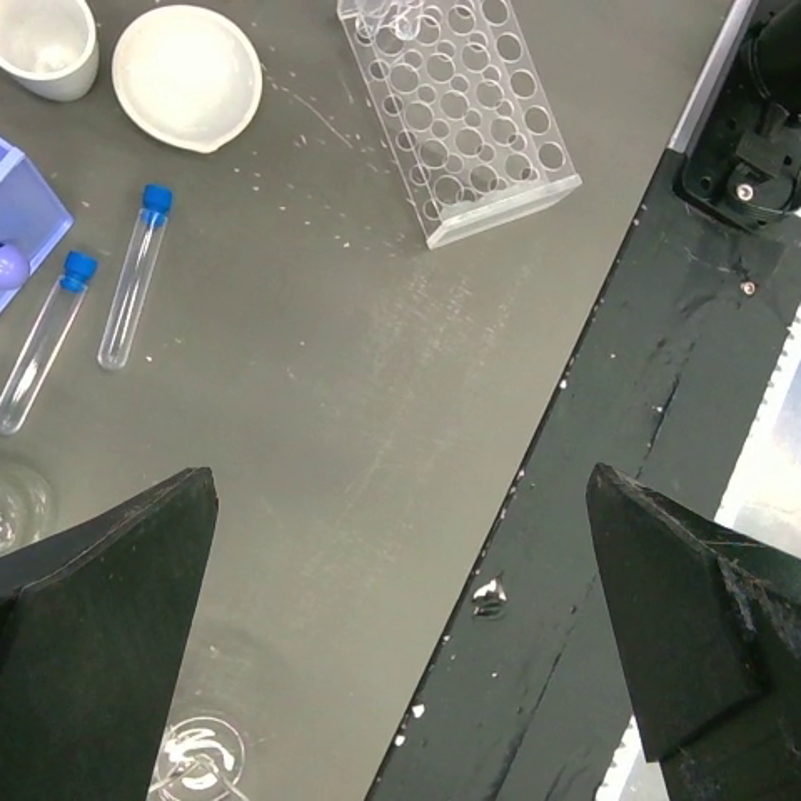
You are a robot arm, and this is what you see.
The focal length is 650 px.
Prompt: Is the blue cap seen at <79, 267>'s pixel x-coordinate greater than half the image width?
1. yes
2. no
Response: 2

Prompt: If the blue cap seen at <79, 267> were shoved to the left across the picture, would it head toward the middle or the edge?
1. the edge
2. the middle
Response: 1

